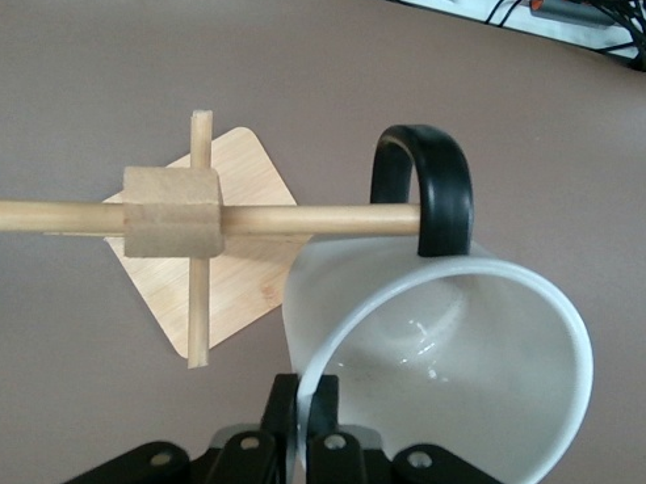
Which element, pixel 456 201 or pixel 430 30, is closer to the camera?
pixel 456 201

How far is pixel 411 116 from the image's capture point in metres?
0.509

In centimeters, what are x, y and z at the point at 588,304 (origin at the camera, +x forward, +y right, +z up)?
(53.7, 28.5, -6.8)

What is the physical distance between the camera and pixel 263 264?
1.555ft

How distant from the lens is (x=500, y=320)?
0.682 feet

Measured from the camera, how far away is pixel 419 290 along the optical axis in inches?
8.91

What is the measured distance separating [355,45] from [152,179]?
40.6 cm

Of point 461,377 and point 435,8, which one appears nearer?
point 461,377

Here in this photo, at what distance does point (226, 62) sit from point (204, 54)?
0.022m

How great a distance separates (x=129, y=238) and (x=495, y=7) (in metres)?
0.517

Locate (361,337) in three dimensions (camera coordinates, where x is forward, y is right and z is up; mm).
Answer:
(236, 18, -44)

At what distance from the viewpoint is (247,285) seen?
471mm

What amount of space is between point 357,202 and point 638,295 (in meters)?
0.331

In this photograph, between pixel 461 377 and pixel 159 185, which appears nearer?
pixel 159 185

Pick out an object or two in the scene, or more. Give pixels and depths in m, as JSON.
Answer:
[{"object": "peg", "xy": [306, 219], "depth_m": 0.169}]

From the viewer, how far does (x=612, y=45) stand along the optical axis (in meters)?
0.554

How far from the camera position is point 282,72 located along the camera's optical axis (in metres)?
0.487

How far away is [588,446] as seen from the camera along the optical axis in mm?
534
